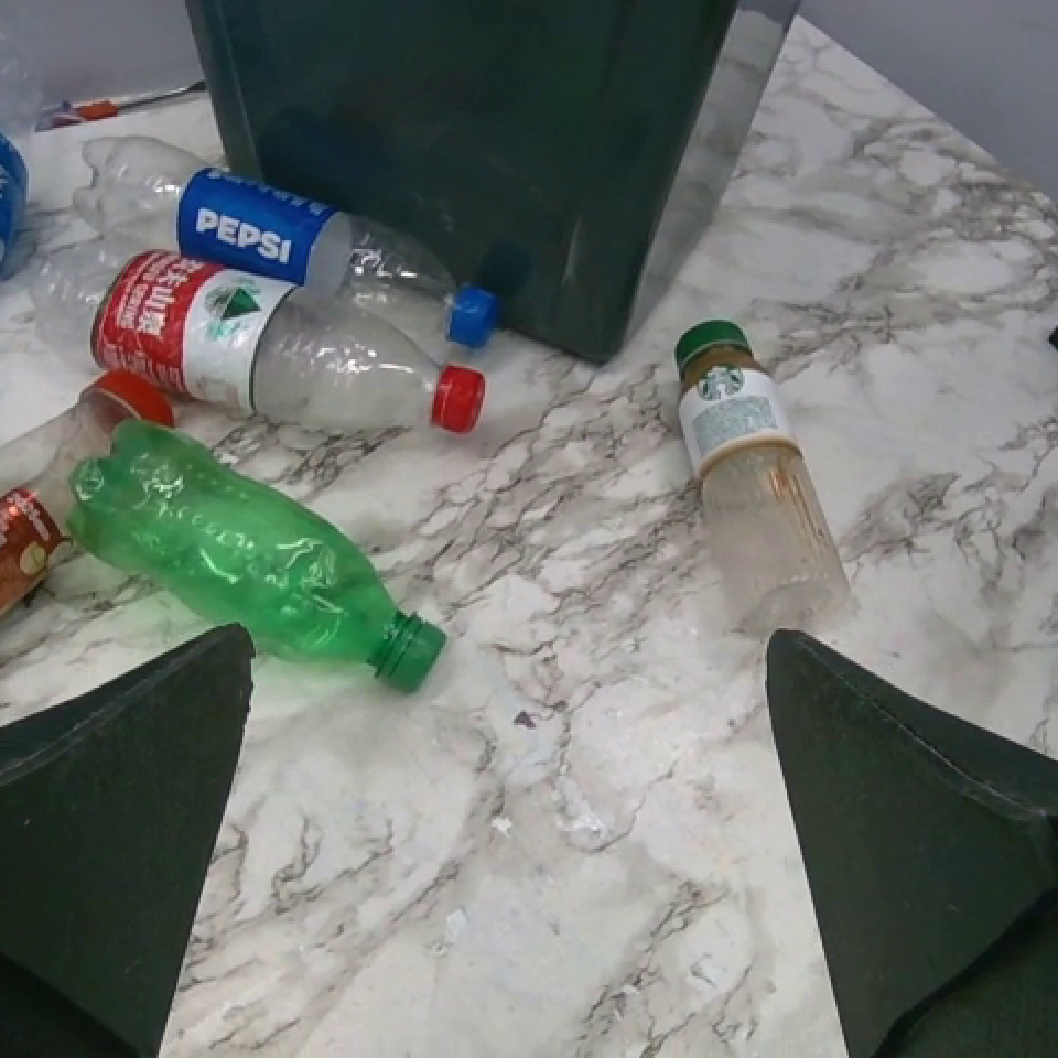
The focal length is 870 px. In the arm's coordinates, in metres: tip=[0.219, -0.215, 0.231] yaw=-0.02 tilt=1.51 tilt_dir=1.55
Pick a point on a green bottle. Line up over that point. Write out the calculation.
Green bottle: at (159, 512)
Spot straight below the gripper: (447, 928)
Gap right in the image ≈ -0.125 m
Gap up in the image ≈ 0.135 m
Image right, in the arm's axes = (cos(yaw), sin(yaw)) = (cos(-0.02), sin(-0.02)) = (1.000, -0.020)
Image up, in the arm's axes = (-sin(yaw), cos(yaw)) = (0.020, 1.000)
Move = gap right × image right + gap up × image up = -0.125 × (1.000, -0.020) + 0.135 × (0.020, 1.000) = (-0.122, 0.138) m
Target = tip + move = (0.219, -0.215) + (-0.122, 0.138) = (0.097, -0.077) m
Length of the move = √((-0.122)² + 0.138²) = 0.184 m
Lined up already (within 0.02 m)? 0.184 ≥ 0.02, so no
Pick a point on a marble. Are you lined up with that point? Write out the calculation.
Marble: at (532, 858)
Spot straight below the gripper: (447, 928)
Gap right in the image ≈ 0.031 m
Gap up in the image ≈ 0.028 m
Image right, in the arm's axes = (cos(yaw), sin(yaw)) = (cos(-0.02), sin(-0.02)) = (1.000, -0.020)
Image up, in the arm's axes = (-sin(yaw), cos(yaw)) = (0.020, 1.000)
Move = gap right × image right + gap up × image up = 0.031 × (1.000, -0.020) + 0.028 × (0.020, 1.000) = (0.032, 0.027) m
Target = tip + move = (0.219, -0.215) + (0.032, 0.027) = (0.251, -0.188) m
Length of the move = √(0.032² + 0.027²) = 0.042 m
Lined up (within 0.02 m)? 0.042 ≥ 0.02, so no
